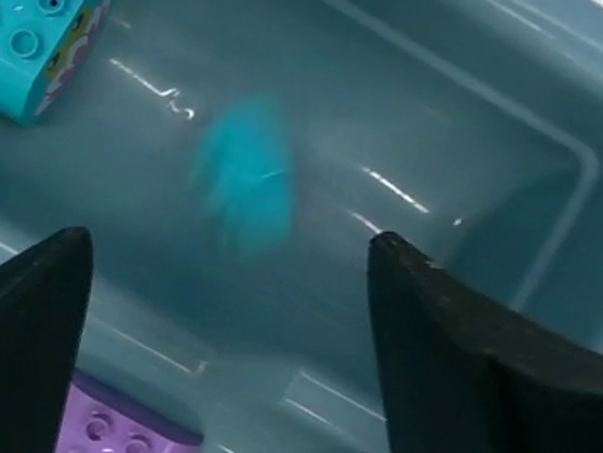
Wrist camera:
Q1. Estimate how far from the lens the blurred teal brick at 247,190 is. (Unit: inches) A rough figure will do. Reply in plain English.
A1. Looks like 9 inches.

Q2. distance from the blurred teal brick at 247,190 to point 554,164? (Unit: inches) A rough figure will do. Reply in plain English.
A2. Around 4 inches.

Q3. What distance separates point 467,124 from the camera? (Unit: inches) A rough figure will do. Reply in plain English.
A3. 9 inches from the camera.

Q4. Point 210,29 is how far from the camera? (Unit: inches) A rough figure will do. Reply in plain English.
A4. It's about 9 inches away.

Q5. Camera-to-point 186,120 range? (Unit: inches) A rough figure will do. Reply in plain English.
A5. Close to 9 inches.

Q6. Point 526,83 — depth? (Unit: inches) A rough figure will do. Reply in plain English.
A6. Its depth is about 7 inches.

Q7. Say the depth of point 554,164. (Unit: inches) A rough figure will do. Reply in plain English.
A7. The camera is 9 inches from point 554,164.

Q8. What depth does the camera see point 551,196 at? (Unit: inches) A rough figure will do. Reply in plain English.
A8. Close to 9 inches.

